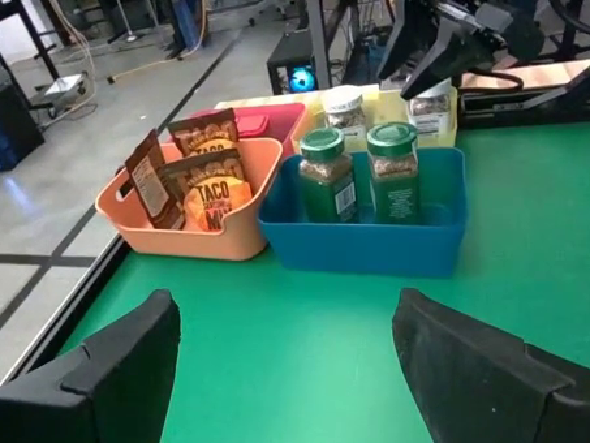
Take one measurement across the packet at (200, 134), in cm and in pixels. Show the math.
Real size ≈ 7.8 cm
Edge pixels: (173, 140), (236, 127)
Size in pixels = sqrt((236 - 173)^2 + (140 - 127)^2) = 64 px
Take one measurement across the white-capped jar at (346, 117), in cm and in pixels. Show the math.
Real size ≈ 4.2 cm
Edge pixels: (327, 121), (363, 115)
Size in pixels = sqrt((363 - 327)^2 + (121 - 115)^2) = 36 px
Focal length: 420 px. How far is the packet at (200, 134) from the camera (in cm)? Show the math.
Depth = focal length * real size / size in pixels = 420 * 7.8 / 64 = 51.2 cm
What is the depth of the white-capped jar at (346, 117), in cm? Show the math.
Depth = focal length * real size / size in pixels = 420 * 4.2 / 36 = 49.0 cm
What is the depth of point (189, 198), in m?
0.47
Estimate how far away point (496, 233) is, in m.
0.43
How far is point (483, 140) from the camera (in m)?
0.56
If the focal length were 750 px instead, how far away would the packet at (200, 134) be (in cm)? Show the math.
Depth = focal length * real size / size in pixels = 750 * 7.8 / 64 = 91.4 cm
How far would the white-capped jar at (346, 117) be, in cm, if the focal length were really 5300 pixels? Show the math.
Depth = focal length * real size / size in pixels = 5300 * 4.2 / 36 = 618.3 cm
